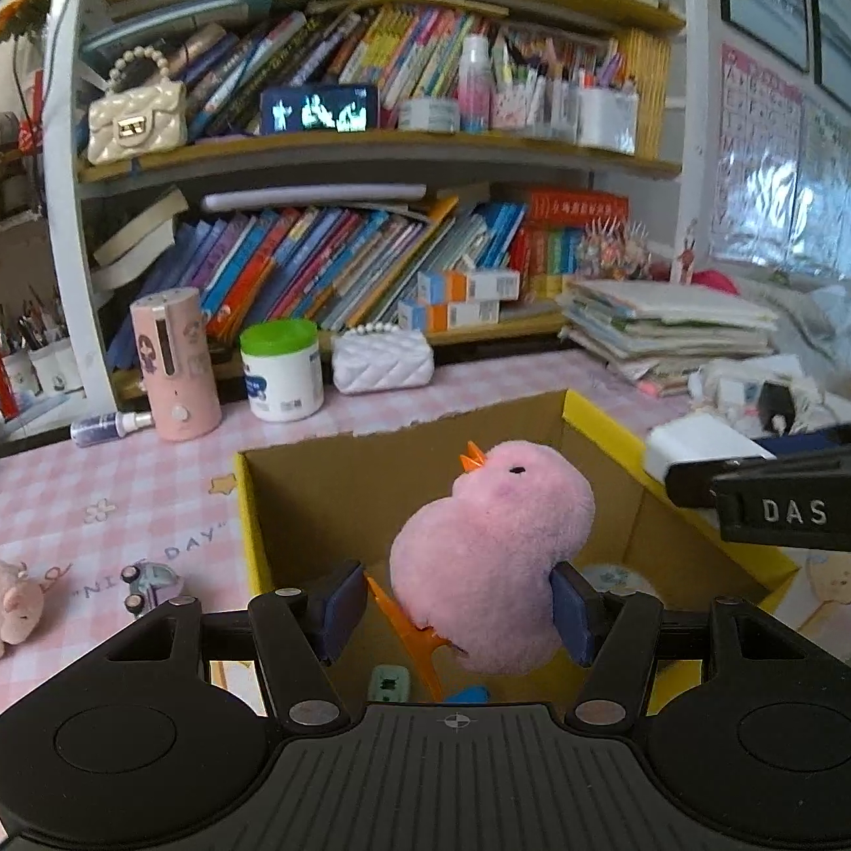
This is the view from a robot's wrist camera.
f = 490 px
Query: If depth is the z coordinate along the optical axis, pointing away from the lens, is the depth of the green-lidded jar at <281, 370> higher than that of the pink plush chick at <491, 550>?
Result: yes
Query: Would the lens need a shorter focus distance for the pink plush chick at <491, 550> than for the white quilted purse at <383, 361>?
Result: yes
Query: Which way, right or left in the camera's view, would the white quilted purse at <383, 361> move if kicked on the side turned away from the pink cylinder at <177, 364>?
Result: left
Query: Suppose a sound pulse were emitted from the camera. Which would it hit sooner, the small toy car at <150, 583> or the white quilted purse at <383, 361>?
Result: the small toy car
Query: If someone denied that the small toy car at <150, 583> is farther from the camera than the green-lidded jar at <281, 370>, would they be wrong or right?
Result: right
